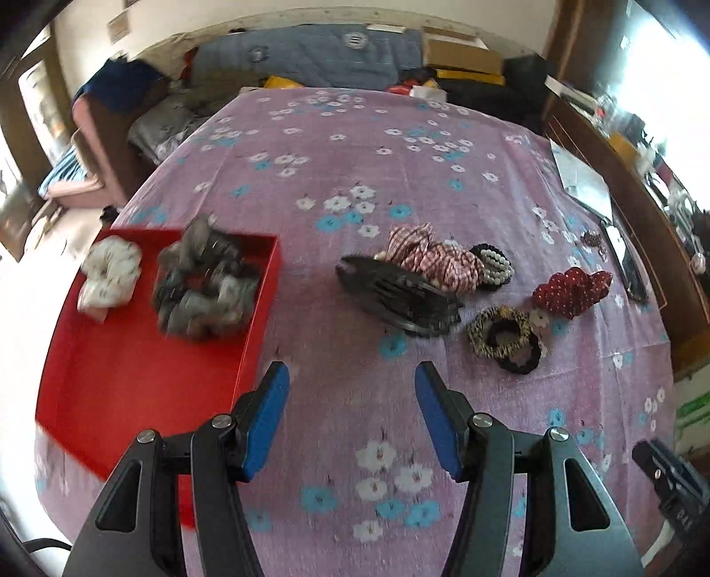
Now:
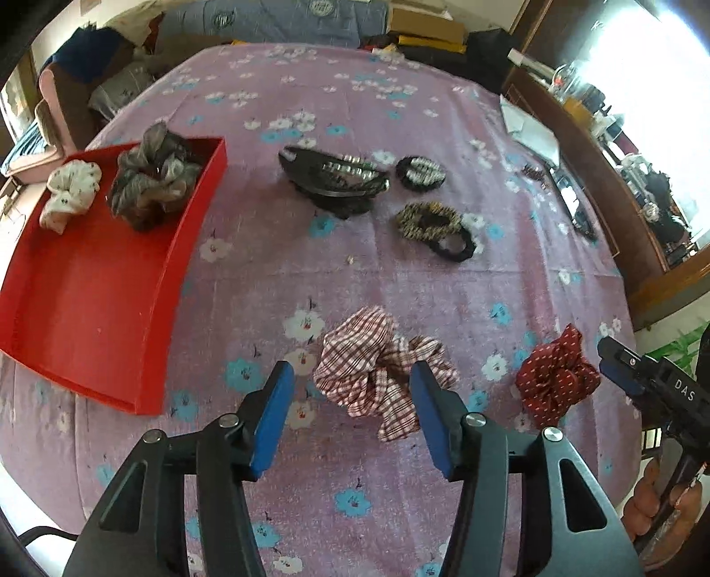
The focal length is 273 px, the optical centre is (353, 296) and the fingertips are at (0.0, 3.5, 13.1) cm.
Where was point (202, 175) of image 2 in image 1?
[260, 290]
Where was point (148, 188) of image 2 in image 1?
[200, 315]
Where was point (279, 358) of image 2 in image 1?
[351, 486]
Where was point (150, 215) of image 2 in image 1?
[203, 335]
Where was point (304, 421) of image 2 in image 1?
[372, 536]
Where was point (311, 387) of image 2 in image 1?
[380, 509]
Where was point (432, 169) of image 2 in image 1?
[504, 264]
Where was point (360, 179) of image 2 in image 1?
[434, 300]
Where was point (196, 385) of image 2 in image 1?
[271, 507]
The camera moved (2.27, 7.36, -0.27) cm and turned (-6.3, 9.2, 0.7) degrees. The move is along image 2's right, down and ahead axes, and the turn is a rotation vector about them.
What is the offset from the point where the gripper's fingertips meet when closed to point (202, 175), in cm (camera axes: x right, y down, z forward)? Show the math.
Same point in image 1: (260, 290)
Lens distortion: too large to triangulate
Depth by eye ≈ 17.7 cm
Right of the camera ≈ -11.9 cm
Down from the camera ≈ -9.6 cm
Offset = (right, down, depth) − fingertips = (-11.9, -9.6, 17.7) − (0.0, 3.5, 13.1) = (-11.9, -13.1, 4.6) cm
Would closing now pinch that exact spot? no
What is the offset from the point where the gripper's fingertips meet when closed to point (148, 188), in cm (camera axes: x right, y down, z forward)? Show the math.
Same point in image 1: (200, 315)
Lens distortion: too large to triangulate
Depth by eye ≈ 14.7 cm
Right of the camera ≈ -15.1 cm
Down from the camera ≈ -7.9 cm
Offset = (right, down, depth) − fingertips = (-15.1, -7.9, 14.7) − (0.0, 3.5, 13.1) = (-15.1, -11.4, 1.6) cm
Would closing now pinch that exact spot? no
